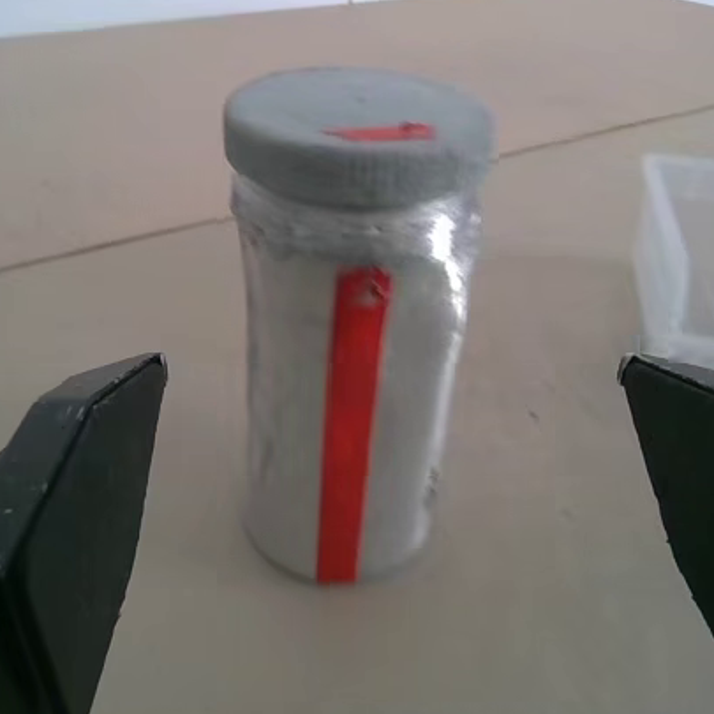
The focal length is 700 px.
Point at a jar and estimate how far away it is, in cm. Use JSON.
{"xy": [358, 353], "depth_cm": 14.4}
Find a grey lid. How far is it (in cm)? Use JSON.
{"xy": [358, 129], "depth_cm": 12.7}
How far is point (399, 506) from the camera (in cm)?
17.3
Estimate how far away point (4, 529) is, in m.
0.062
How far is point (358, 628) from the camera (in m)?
0.166
